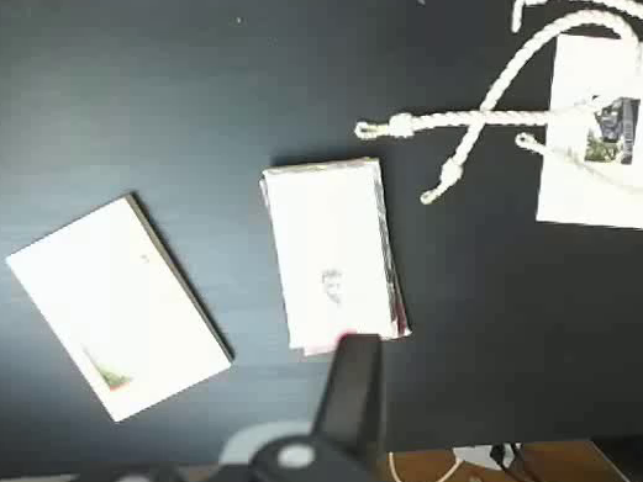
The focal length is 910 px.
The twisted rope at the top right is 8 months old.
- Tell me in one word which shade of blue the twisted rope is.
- White
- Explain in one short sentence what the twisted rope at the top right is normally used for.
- Rope is normally used for tying, hanging or carrying things.
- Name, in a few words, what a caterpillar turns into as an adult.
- A butterfly or moth
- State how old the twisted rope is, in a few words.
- 8 months old
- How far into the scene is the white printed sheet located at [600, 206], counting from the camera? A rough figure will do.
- I'd say 87 cm.
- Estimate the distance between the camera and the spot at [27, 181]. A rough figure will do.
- That's 91 cm.
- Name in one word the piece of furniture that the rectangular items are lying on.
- Table
